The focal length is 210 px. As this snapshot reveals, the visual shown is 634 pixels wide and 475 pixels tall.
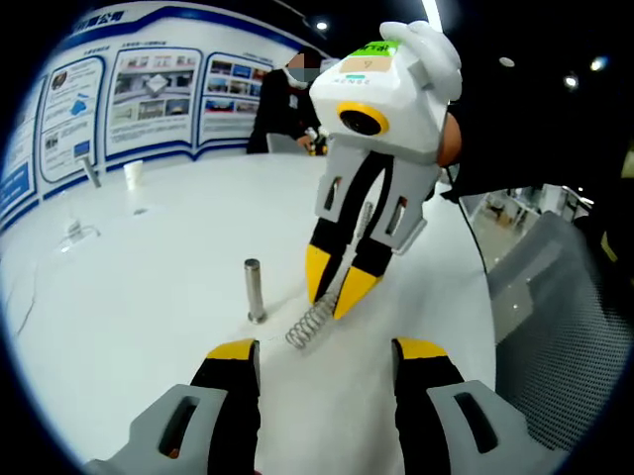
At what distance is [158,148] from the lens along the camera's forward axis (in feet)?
4.575

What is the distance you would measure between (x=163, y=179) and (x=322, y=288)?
2.284ft

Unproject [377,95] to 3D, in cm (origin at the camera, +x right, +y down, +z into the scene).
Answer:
(2.4, -6.3, 7.1)

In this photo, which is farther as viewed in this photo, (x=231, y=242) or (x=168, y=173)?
(x=168, y=173)

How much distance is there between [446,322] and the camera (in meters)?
0.183

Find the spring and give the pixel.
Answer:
(309,325)

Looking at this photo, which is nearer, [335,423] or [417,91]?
[417,91]

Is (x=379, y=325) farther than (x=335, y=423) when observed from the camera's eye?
Yes

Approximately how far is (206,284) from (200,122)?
88.59 inches

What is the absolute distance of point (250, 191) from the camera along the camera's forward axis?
1.548ft

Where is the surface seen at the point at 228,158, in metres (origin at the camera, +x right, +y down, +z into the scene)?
(-0.490, -0.439, 0.955)

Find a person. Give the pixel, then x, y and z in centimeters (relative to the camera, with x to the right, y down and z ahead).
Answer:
(287, 99), at (-23.6, -97.9, 117.7)

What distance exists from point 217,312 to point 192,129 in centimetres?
225.0

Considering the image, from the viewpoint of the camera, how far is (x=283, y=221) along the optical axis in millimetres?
345

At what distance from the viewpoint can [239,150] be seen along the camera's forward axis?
2.223 m

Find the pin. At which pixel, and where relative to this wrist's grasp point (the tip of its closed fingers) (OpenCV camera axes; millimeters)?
(254, 290), offset (-53, -24, 30)

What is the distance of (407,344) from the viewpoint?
0.290 feet

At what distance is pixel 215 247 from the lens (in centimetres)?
24.8

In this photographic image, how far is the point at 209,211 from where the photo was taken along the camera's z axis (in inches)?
13.60

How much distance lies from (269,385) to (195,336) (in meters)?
0.073
